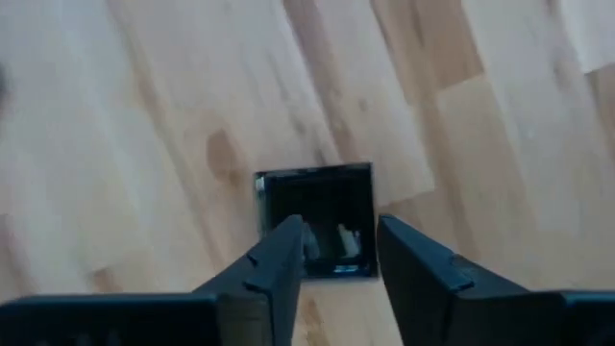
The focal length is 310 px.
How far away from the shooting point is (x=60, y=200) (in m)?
0.20

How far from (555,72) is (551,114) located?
2.2cm

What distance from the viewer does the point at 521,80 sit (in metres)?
0.17

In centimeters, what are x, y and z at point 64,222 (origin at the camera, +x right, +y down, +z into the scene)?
(-16.2, 3.2, 20.0)

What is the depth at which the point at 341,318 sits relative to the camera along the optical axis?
0.612 feet

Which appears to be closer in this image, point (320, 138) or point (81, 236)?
point (320, 138)

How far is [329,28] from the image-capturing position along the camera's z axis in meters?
0.17

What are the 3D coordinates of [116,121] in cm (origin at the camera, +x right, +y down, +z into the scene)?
(-12.2, -3.2, 19.0)

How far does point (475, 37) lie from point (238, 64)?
13.1 cm

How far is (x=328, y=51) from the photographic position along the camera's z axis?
0.17 meters

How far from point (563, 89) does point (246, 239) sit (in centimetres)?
19.5

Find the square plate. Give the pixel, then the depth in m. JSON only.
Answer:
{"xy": [317, 216], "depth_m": 0.167}

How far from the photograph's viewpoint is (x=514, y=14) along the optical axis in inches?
6.39

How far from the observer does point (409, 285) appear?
0.250 ft

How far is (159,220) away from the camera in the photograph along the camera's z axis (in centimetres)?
19.3

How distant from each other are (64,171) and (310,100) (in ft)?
0.54

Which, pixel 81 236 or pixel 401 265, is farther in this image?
pixel 81 236

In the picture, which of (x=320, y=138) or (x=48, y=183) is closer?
(x=320, y=138)
